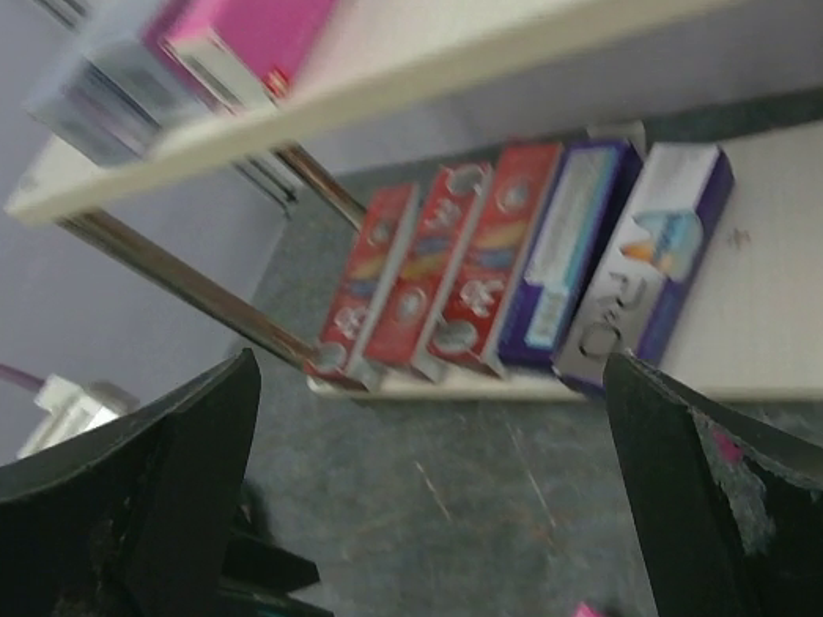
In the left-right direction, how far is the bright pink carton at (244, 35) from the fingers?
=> 6.8 centimetres to the left
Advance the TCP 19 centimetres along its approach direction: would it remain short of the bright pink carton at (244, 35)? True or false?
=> false
